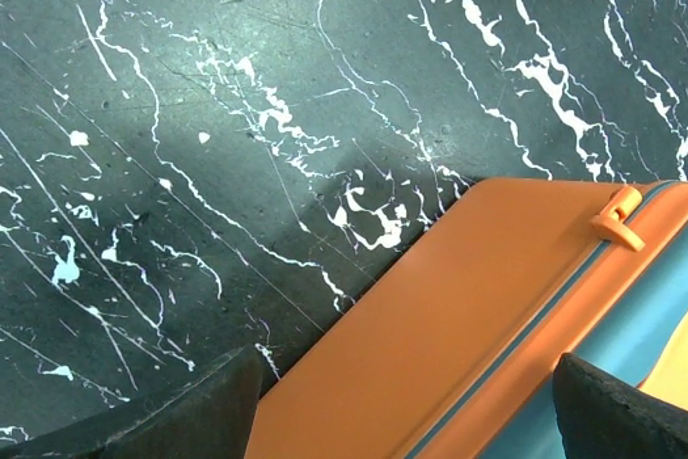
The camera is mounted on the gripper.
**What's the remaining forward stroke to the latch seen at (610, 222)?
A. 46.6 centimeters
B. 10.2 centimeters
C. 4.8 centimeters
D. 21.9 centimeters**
C. 4.8 centimeters

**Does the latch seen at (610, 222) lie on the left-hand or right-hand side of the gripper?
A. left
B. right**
B. right

